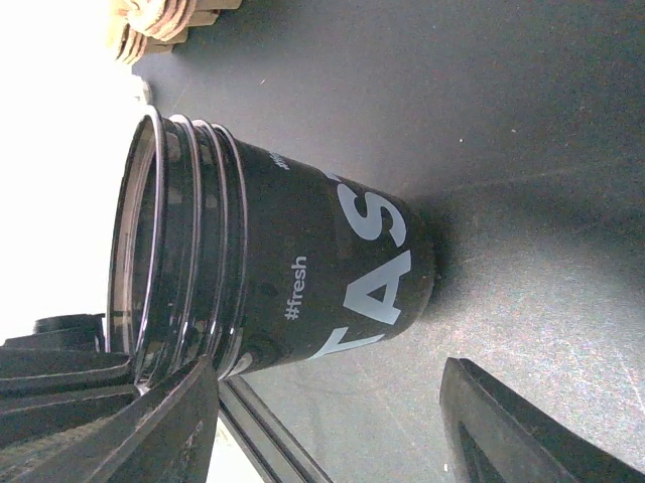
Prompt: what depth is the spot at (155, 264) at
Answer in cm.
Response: 8.7 cm

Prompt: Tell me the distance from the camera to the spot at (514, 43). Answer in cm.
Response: 14.0 cm

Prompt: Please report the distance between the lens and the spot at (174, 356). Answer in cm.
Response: 9.7 cm

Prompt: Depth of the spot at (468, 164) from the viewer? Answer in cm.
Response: 15.6 cm

